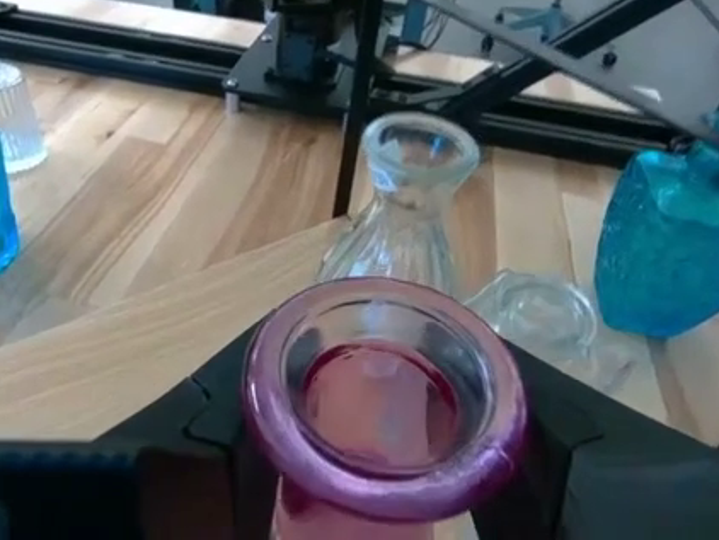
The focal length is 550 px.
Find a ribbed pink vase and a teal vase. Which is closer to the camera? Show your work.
Ribbed pink vase: at (382, 396), depth ~ 7.2 cm
Teal vase: at (697, 239), depth ~ 27.8 cm
Comparison: 7.2 < 27.8
Closer: ribbed pink vase
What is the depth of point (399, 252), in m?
0.191
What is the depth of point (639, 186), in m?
0.301
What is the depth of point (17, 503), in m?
0.034
